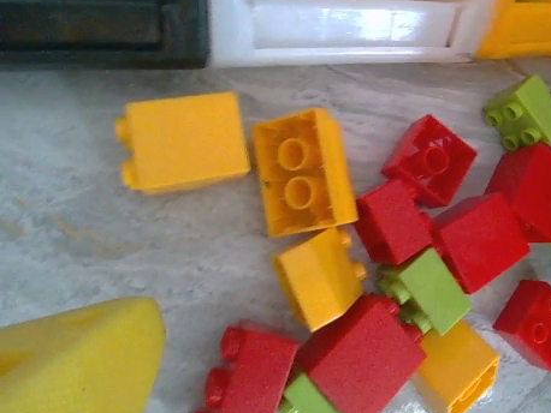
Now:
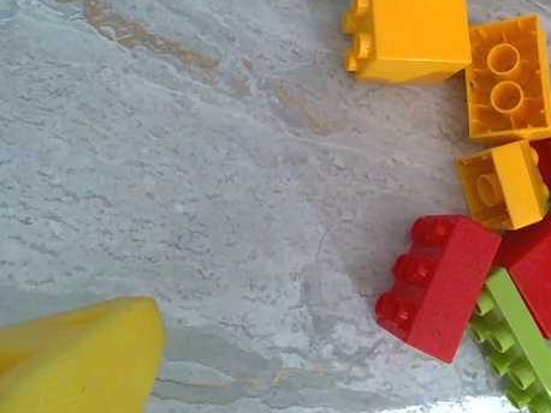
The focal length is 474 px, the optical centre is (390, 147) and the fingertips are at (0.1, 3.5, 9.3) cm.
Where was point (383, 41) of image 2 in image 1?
[145, 170]
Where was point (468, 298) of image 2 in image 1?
[266, 412]
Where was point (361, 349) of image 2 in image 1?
out of view
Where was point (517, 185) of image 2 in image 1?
[311, 286]
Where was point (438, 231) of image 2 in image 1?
[231, 348]
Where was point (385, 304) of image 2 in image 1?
out of view
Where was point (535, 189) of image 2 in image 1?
[337, 281]
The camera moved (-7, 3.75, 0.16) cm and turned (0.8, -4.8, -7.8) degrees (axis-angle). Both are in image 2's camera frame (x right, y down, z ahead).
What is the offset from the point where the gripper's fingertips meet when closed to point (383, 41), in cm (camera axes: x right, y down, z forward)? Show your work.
In image 1: (145, 170)
Lens distortion: small
With the camera's turn undone = (145, 170) rotated by (-0.8, 4.8, 7.8) degrees = (192, 146)
Parallax in x = 192 − 383 = -191 px
Pixels from centre = 192 − 390 = -198 px
Depth = (focal length × move right − pixels from centre × move ahead) / parallax = (474 × (-7) − (-198) × 0.16) / (-191) = (-3318 − (-31.68)) / (-191) = -3286.32 / (-191) = 17.2 cm
Right of the camera = (x − centre x) × depth / focal length = (383 − 390) × 17.2 / 474 = -0.3 cm
Down from the camera = (y − centre y) × depth / focal length = (41 − 147) × 17.2 / 474 = -3.8 cm
Offset = (right, down, depth) − fingertips = (-0.3, -3.8, 17.2) − (0.1, 3.5, 9.3) = (-0.4, -7.3, 7.9) cm
If I closed now, would that point be between the fingertips? no
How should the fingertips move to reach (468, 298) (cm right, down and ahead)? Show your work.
In image 1: (266, 412)
Lens distortion: small
With the camera's turn undone = (266, 412) rotated by (-0.8, 4.8, 7.8) degrees = (272, 399)
Parallax in x = 272 − 468 = -196 px
Pixels from centre = 272 − 390 = -118 px
Depth = (focal length × move right − pixels from centre × move ahead) / parallax = (474 × (-7) − (-118) × 0.16) / (-196) = (-3318 − (-18.88)) / (-196) = -3299.12 / (-196) = 16.8 cm
Right of the camera = (x − centre x) × depth / focal length = (468 − 390) × 16.8 / 474 = 2.8 cm
Down from the camera = (y − centre y) × depth / focal length = (298 − 147) × 16.8 / 474 = 5.4 cm
Offset = (right, down, depth) − fingertips = (2.8, 5.4, 16.8) − (0.1, 3.5, 9.3) = (2.7, 1.9, 7.5) cm
If I closed now, would that point be between the fingertips? no
